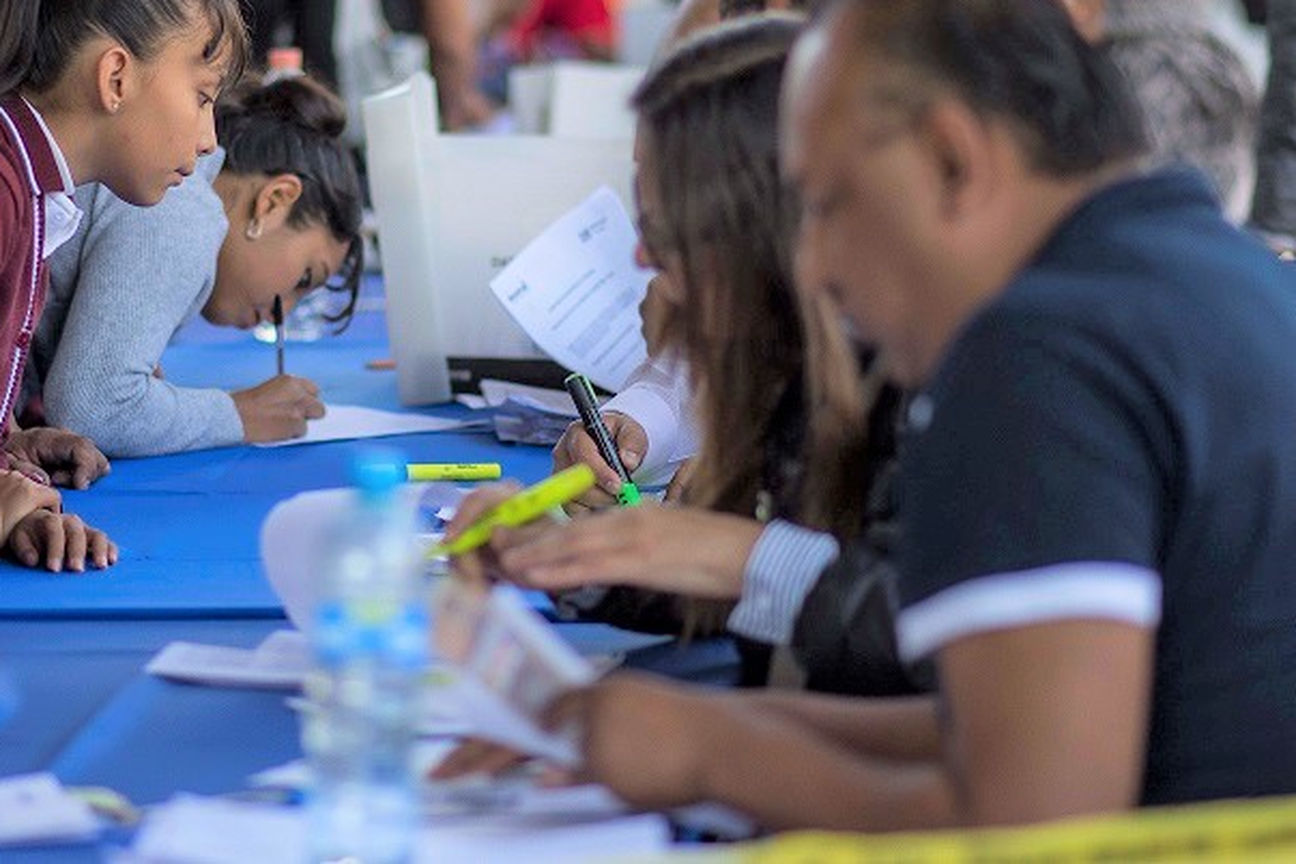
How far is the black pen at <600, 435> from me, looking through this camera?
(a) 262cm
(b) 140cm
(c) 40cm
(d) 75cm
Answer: (a)
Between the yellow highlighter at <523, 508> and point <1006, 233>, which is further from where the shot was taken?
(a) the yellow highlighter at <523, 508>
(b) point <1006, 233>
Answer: (a)
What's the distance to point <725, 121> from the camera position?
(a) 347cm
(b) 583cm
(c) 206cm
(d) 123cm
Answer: (c)
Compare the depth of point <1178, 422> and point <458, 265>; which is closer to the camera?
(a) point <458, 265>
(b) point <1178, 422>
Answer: (b)
